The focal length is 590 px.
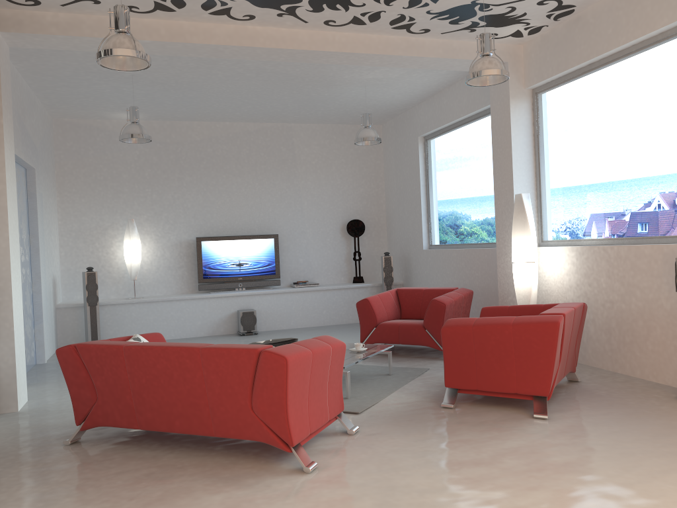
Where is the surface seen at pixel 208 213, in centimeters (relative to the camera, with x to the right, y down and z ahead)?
(-218, -67, 982)

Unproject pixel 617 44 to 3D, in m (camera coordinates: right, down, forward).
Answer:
(2.54, -1.90, 5.33)

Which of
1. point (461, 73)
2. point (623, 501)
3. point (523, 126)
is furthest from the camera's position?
point (461, 73)

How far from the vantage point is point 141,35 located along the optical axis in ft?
17.8

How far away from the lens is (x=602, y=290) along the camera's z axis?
5661mm

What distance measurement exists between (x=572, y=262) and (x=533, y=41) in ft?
8.16

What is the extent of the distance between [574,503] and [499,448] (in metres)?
0.82

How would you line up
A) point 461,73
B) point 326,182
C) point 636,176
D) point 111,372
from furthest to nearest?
1. point 326,182
2. point 461,73
3. point 636,176
4. point 111,372

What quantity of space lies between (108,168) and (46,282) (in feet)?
7.46

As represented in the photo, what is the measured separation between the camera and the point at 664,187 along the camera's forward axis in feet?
16.7

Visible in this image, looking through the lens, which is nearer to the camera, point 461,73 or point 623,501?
point 623,501

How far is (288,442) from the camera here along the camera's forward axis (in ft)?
11.3

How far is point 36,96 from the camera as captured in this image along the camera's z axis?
7.81 metres

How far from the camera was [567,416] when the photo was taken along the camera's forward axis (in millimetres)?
4256

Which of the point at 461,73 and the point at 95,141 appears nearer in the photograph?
the point at 461,73

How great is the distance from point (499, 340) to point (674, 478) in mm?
1542

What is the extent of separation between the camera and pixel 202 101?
8499 millimetres

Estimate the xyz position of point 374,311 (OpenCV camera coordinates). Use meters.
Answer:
(0.43, 0.68, 6.93)

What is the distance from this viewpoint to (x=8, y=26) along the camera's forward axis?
5.09m

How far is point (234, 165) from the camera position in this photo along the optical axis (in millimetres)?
9951

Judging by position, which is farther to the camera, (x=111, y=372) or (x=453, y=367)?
(x=453, y=367)

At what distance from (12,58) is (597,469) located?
6.71 meters

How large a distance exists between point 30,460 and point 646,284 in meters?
5.03
